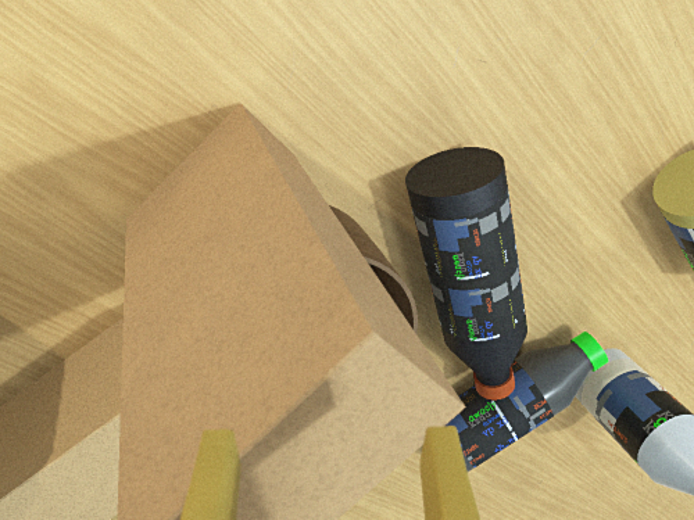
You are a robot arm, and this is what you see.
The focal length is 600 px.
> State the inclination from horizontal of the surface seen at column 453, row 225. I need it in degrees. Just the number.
33
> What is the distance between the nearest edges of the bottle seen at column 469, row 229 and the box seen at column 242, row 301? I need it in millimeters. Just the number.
65
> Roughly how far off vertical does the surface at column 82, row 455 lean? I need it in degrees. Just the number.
90
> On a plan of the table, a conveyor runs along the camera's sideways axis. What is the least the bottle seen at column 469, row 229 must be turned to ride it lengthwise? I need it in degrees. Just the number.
74
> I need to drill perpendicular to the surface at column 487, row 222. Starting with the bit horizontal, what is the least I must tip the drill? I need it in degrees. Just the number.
84
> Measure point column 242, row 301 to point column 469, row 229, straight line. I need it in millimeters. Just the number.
185
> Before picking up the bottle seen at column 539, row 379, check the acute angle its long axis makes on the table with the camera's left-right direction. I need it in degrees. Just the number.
29
